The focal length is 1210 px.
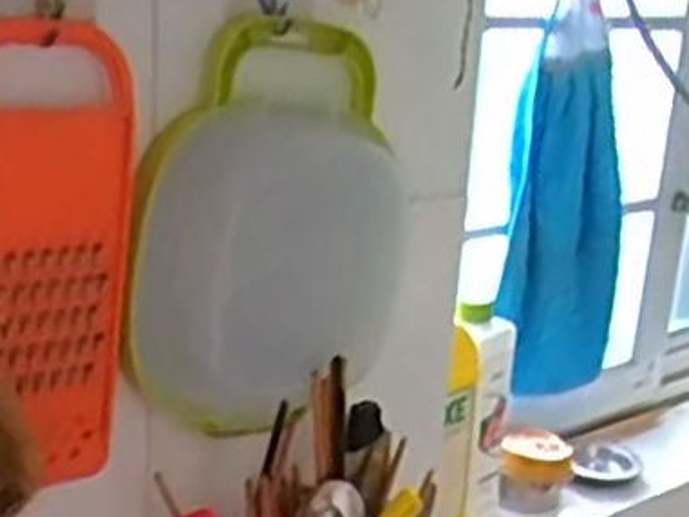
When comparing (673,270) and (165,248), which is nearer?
(165,248)

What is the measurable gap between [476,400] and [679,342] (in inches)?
14.09

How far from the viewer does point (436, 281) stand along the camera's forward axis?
0.817 meters

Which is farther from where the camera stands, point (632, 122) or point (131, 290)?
point (632, 122)

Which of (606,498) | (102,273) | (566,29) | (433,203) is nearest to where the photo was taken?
(102,273)

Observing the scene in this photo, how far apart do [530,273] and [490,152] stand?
0.111 metres

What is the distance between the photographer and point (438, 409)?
85.3 cm

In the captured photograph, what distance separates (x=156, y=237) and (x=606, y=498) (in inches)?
23.85

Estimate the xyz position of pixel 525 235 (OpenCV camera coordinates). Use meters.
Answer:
(0.152, -0.019, 1.012)

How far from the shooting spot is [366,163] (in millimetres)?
708

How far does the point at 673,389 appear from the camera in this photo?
1.202 m

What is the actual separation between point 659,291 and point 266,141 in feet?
2.065

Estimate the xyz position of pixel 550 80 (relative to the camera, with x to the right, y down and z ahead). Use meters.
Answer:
(0.168, -0.145, 0.984)

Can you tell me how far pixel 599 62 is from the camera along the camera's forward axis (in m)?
0.981

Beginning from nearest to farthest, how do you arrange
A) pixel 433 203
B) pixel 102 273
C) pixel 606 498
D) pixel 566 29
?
pixel 102 273, pixel 433 203, pixel 566 29, pixel 606 498

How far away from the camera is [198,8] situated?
0.633 m

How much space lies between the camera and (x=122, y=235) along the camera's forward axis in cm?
62.6

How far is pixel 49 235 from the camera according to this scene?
1.980 feet

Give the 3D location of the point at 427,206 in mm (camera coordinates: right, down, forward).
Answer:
(55, -34, 793)

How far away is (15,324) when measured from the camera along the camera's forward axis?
0.608 meters

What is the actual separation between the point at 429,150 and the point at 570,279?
0.315 meters

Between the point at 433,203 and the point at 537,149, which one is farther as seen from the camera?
the point at 537,149

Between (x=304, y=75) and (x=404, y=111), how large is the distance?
0.403ft
